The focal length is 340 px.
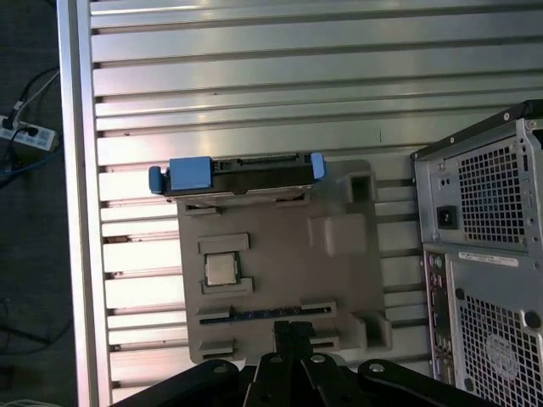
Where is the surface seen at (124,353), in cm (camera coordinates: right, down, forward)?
(-16.2, 16.1, 37.0)

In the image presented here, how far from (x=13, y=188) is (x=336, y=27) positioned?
128.3 centimetres

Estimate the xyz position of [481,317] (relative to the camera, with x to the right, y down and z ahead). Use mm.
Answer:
(176, 91, 278)

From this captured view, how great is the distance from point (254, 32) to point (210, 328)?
33.7 centimetres

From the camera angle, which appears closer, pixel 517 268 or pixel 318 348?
pixel 517 268

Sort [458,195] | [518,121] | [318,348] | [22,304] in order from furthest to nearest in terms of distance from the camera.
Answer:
[22,304] > [318,348] > [458,195] > [518,121]

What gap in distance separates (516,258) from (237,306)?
10.06 inches

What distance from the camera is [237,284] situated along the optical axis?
35.8cm

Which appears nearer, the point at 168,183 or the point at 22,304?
the point at 168,183

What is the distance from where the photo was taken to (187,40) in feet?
1.261

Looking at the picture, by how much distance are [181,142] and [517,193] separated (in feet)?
1.048

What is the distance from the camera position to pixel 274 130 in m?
0.382

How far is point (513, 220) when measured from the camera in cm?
24.8

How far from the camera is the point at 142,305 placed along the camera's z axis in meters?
0.372

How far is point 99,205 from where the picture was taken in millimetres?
377

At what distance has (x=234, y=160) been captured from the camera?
0.224m

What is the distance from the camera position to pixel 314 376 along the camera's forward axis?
101 mm

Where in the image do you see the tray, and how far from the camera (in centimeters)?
[280,280], 36.7 centimeters
